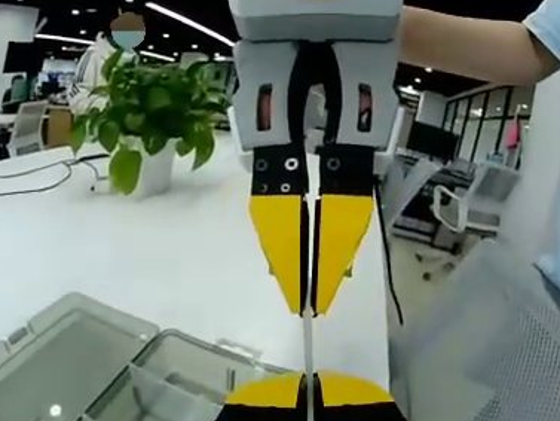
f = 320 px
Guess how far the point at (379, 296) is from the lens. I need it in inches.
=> 16.1 inches
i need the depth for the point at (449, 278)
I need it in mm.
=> 296 millimetres
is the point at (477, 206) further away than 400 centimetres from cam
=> nope
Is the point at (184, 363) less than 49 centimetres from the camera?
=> yep
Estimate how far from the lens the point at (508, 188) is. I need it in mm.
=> 1911 millimetres
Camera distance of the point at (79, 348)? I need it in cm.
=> 19.6 centimetres
